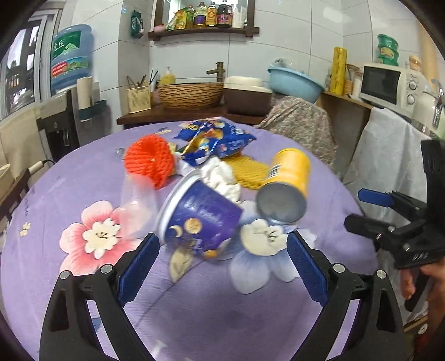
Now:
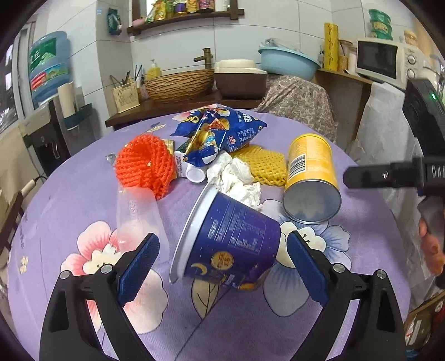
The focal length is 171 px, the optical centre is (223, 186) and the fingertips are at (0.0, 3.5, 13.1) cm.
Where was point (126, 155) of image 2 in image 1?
[135, 149]
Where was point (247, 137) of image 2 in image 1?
[237, 147]
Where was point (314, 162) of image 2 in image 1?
[288, 170]
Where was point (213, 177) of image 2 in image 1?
[203, 175]
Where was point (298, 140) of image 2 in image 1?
[280, 153]
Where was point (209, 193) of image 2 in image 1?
[191, 178]
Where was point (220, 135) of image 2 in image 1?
[213, 142]
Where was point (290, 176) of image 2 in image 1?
[265, 180]
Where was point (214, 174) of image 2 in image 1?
[203, 172]
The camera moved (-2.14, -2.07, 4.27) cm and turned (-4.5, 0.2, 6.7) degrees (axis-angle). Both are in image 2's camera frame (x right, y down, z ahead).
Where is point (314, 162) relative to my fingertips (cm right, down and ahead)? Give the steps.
In image 1: (288, 170)
Lens distortion: too large to triangulate
Depth ≈ 16.7 cm
Right of the camera ≈ 10.0 cm
Down from the camera ≈ -2.6 cm
Offset = (right, down, depth) - fingertips = (10.0, -2.6, 16.7) - (0.0, 3.5, 13.1) = (10.0, -6.1, 3.6) cm
Between the fingers? no
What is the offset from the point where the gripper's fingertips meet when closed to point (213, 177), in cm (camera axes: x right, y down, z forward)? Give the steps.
In image 1: (203, 175)
Lens distortion: small
With the camera's turn undone = (203, 175) rotated by (4.5, -0.2, -6.7) degrees = (200, 164)
Shift in x = 200 - 213 = -13 px
Pixels from centre = 200 - 223 = -23 px
Depth = (focal length * move right - pixels from centre * move ahead) / shift = (171 * (-2.14) - (-23) * 4.27) / (-13) = (-365.94 - (-98.21)) / (-13) = -267.73 / (-13) = 20.6 cm
Right of the camera = (x - centre x) * depth / focal length = (213 - 223) * 20.6 / 171 = -1.2 cm
Down from the camera = (y - centre y) * depth / focal length = (177 - 186) * 20.6 / 171 = -1.1 cm
Offset = (right, down, depth) - fingertips = (-1.2, -1.1, 20.6) - (0.0, 3.5, 13.1) = (-1.2, -4.6, 7.5) cm
Between the fingers? no
